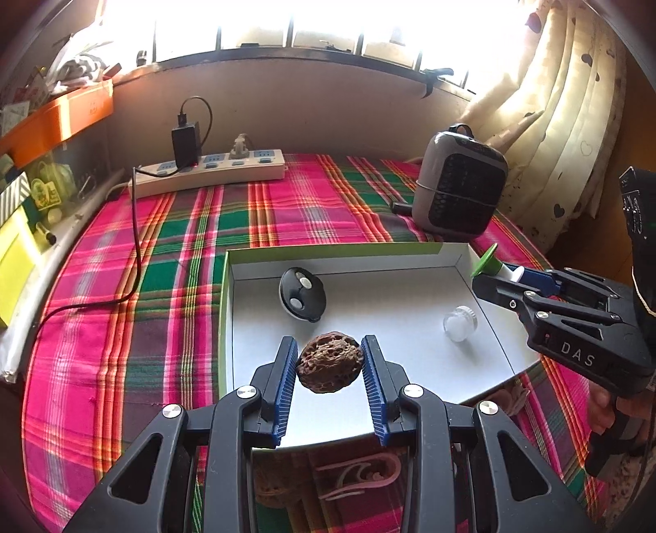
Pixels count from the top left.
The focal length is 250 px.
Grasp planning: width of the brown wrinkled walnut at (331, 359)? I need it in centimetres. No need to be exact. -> The brown wrinkled walnut at (331, 359): about 3 cm.
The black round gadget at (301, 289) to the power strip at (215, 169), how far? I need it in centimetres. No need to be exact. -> approx 25 cm
